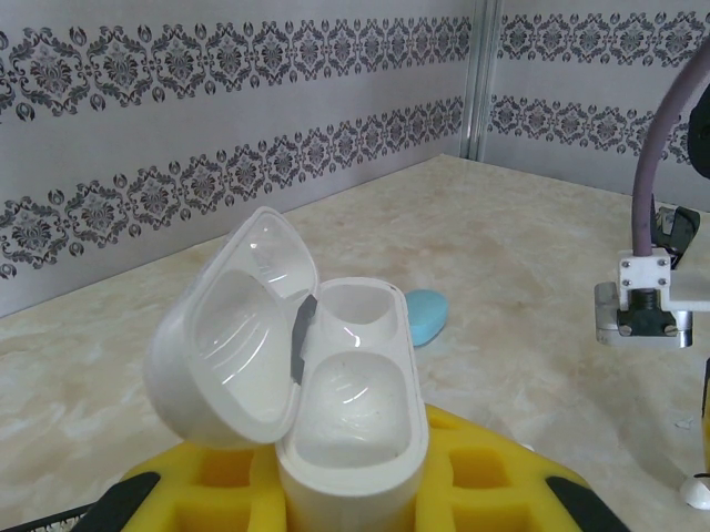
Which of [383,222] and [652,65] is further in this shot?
[652,65]

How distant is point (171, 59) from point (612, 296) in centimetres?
44.9

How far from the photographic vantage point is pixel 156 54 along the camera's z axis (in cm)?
43.2

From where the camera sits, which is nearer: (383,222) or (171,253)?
(171,253)

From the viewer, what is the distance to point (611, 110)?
0.701 m

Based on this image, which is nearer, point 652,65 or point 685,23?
point 685,23

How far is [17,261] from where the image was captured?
1.328 feet

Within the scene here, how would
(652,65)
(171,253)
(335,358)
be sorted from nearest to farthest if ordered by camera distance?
(335,358)
(171,253)
(652,65)

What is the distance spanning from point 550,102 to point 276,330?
0.837 meters

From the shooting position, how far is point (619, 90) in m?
0.684

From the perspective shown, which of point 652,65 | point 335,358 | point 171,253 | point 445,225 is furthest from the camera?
point 652,65

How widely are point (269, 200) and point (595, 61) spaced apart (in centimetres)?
56.7

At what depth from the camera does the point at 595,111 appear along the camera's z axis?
28.29 inches

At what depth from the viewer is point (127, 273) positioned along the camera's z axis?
0.477 metres

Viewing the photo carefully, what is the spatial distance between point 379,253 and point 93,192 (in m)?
0.306

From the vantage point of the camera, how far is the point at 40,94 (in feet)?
1.236

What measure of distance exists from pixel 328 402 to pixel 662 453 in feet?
0.981

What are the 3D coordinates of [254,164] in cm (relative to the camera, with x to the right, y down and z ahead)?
(-11.8, -13.4, 55.6)

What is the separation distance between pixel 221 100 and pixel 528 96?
567 mm

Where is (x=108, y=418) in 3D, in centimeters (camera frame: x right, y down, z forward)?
(-16.8, 10.5, 30.4)

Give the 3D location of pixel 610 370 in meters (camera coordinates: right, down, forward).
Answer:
(0.203, 0.078, 0.333)

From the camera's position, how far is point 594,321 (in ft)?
1.269

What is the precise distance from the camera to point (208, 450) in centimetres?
7.1
